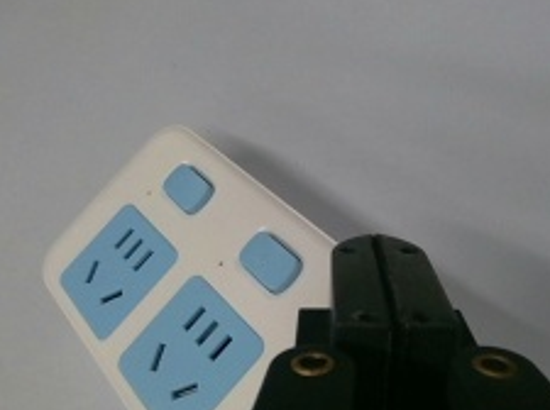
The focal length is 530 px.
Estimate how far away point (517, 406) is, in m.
0.063
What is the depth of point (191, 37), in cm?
24.6
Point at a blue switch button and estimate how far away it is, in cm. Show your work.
Pixel: (272, 262)
Edges: (255, 276), (284, 247)
Apparent size = sqrt((284 - 255)^2 + (276 - 247)^2) = 41 px
Real size ≈ 1.1 cm
Depth = focal length * real size / apparent size = 530 * 1.1 / 41 = 14.2 cm
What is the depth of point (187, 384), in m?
0.137
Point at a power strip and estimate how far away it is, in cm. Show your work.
Pixel: (189, 262)
Edges: (110, 381), (262, 186)
Apparent size = sqrt((262 - 110)^2 + (381 - 186)^2) = 247 px
Real size ≈ 6.9 cm
Depth = focal length * real size / apparent size = 530 * 6.9 / 247 = 14.8 cm
